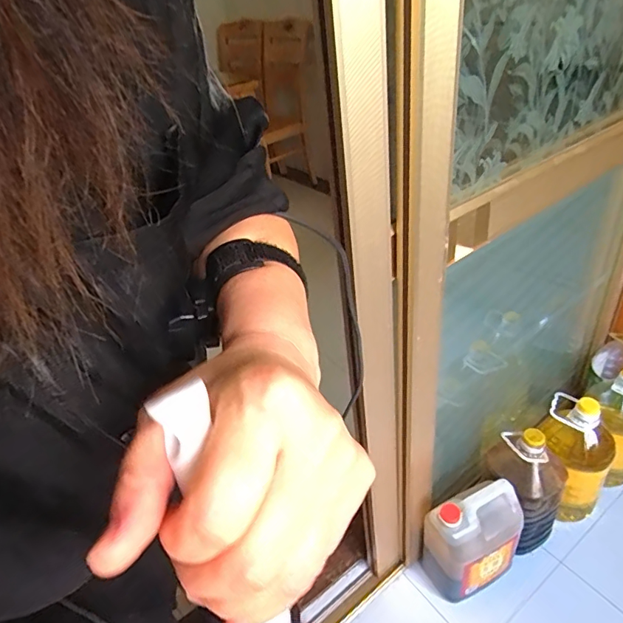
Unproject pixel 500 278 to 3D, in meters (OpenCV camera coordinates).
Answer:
(0.589, -0.103, 1.480)

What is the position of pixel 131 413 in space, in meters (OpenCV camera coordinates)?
(-0.086, 0.049, 0.226)

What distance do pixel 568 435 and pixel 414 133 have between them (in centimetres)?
96.0

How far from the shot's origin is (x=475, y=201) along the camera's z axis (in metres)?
0.688

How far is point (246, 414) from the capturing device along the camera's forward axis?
155mm

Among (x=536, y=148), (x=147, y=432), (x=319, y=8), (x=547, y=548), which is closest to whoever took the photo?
(x=147, y=432)

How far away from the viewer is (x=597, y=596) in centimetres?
104.5

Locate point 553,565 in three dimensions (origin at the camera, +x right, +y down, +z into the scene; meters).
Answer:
(0.569, 0.595, 1.111)

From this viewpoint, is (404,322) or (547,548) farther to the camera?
(547,548)

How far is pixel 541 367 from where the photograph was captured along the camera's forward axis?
143.9 centimetres

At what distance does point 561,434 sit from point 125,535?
1281 mm

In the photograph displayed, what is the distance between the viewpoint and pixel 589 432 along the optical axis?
3.485ft

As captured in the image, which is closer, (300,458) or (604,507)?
(300,458)

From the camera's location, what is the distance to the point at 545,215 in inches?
50.84

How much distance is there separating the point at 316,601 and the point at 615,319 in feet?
3.423

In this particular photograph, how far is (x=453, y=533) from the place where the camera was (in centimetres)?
93.3

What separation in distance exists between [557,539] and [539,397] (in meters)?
0.426

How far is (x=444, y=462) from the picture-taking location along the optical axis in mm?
1354

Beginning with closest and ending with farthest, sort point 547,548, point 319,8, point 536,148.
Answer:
point 319,8 → point 536,148 → point 547,548

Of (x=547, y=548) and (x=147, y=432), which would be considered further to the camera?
(x=547, y=548)

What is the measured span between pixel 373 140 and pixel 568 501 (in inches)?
39.19

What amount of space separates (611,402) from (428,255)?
863 millimetres

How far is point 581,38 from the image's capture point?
2.489 ft
